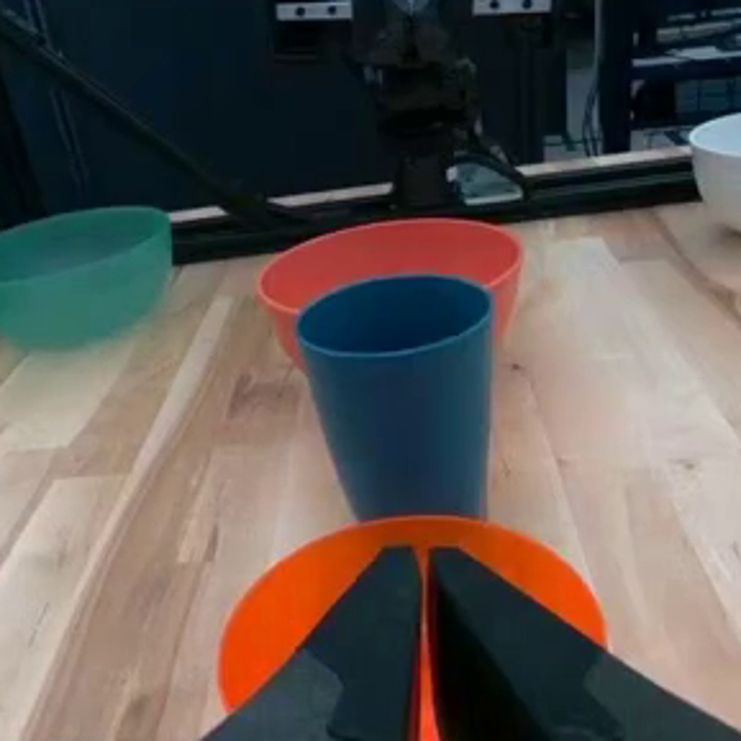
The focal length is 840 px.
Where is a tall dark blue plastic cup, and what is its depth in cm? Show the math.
Location: (406, 429)
Edge pixels: (314, 397), (491, 397)
Size in the image = 491 - 314 = 177 px
Physical size ~ 6.8 cm
Distance from the camera = focal length * physical size / size in the image = 840 * 6.8 / 177 = 32.3 cm
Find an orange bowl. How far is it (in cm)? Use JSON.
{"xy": [288, 603], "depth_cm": 29.1}
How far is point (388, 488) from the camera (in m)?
0.333
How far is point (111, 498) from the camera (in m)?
0.432
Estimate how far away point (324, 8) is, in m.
0.527
